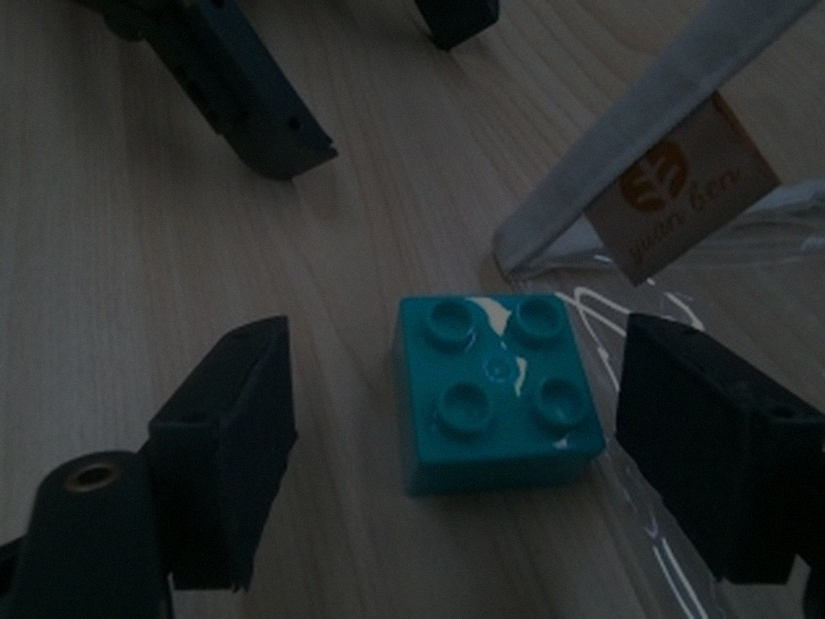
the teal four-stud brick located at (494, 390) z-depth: 96 mm
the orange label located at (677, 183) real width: 17 mm
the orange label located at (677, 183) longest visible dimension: 30 mm
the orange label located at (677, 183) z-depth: 96 mm
